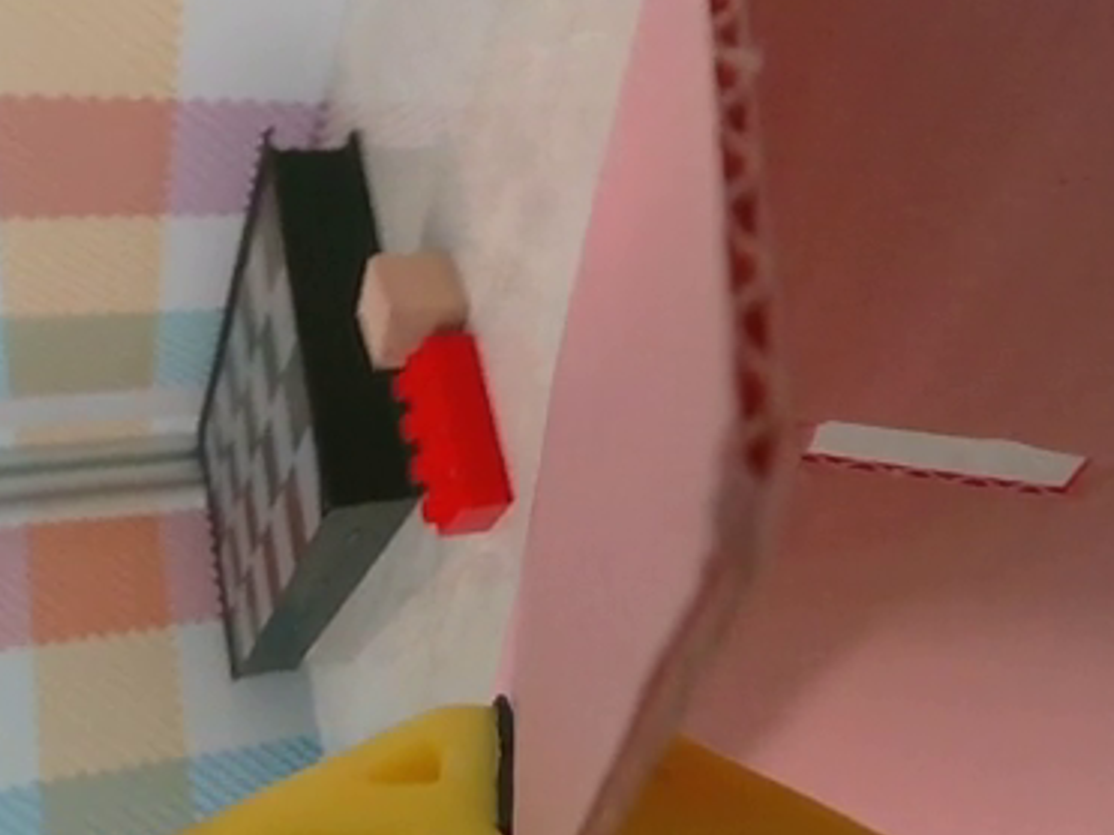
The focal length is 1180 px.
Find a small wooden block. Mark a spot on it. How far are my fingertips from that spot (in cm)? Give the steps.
Where the fingertips would meet: pixel (524, 773), depth ≈ 9.3 cm
Small wooden block: pixel (409, 292), depth ≈ 42.2 cm
Forward = object depth - fingertip depth = 42.2 - 9.3 = 32.9 cm
Right of the fingertips ≈ -3.6 cm
Down from the fingertips ≈ -4.8 cm
Straight-line distance = √(forward² + right² + down²) = √(32.9² + (-3.6)² + (-4.8)²) = 33.4 cm
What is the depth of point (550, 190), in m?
0.355
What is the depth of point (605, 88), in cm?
31.7
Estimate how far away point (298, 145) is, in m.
0.625
